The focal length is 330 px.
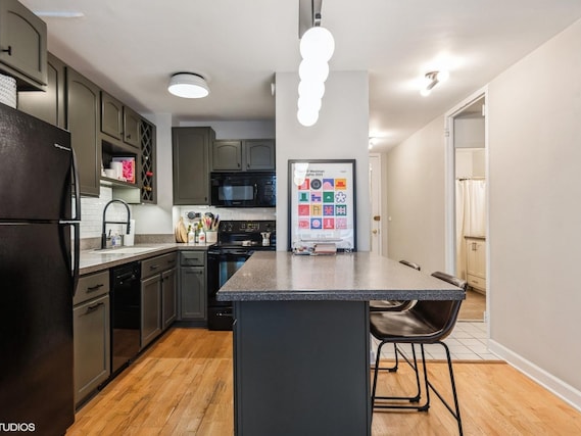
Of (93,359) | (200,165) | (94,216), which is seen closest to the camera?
(93,359)

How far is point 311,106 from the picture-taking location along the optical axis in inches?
67.7

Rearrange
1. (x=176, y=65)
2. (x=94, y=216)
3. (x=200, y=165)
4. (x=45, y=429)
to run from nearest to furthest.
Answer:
(x=45, y=429) < (x=176, y=65) < (x=94, y=216) < (x=200, y=165)

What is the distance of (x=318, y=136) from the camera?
2.79 m

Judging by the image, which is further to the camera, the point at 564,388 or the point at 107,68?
the point at 107,68

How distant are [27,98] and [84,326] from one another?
1.41 metres

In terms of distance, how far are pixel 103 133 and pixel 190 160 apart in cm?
116

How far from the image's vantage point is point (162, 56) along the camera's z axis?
2.46 m

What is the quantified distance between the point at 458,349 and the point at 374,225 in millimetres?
3631

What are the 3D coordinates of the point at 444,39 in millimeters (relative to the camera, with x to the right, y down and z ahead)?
(1039, -1209, 2304)

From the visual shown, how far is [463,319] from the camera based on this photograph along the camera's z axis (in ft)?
12.8

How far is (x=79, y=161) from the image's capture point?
2.38m

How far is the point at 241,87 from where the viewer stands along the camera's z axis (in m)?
3.06

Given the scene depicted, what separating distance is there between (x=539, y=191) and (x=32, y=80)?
10.9ft

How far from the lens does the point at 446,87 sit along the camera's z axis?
3.17 meters

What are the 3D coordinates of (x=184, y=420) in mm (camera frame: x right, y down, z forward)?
(-616, 1170, 1913)

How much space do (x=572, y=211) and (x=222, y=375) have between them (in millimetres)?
2587

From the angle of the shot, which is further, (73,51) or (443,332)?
(73,51)

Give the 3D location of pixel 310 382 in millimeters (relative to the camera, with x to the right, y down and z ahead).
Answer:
(80, 656, 1339)

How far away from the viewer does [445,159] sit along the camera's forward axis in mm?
3839

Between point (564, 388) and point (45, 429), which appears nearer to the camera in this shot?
point (45, 429)

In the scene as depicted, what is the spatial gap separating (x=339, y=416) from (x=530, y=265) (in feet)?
6.56

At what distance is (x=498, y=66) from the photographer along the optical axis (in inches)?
108
